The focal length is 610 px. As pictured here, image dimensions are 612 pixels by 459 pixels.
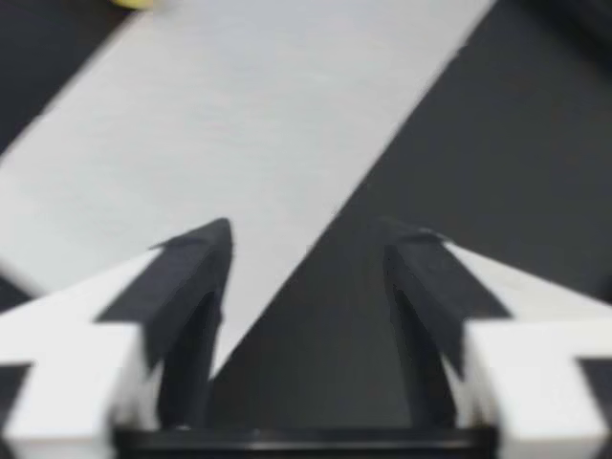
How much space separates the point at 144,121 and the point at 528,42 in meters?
0.231

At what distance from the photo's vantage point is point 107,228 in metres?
0.287

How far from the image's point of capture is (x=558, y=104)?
0.365 m

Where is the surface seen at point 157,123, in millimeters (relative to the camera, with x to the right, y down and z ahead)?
(-72, -57, 302)

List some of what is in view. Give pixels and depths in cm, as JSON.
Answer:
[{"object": "sheet", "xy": [238, 123], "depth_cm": 31.1}]

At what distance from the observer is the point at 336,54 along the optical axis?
1.081ft

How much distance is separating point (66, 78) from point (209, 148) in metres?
0.080

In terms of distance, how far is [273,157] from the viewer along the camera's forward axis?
312 millimetres

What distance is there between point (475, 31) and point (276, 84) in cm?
12.9

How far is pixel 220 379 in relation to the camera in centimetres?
29.4

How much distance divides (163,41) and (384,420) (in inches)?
8.74

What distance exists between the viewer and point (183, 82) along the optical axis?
0.308 m

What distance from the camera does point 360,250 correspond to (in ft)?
1.050

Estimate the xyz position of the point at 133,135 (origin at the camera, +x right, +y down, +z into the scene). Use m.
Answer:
(-0.083, -0.051, 0.298)

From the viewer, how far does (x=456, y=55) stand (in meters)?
0.354
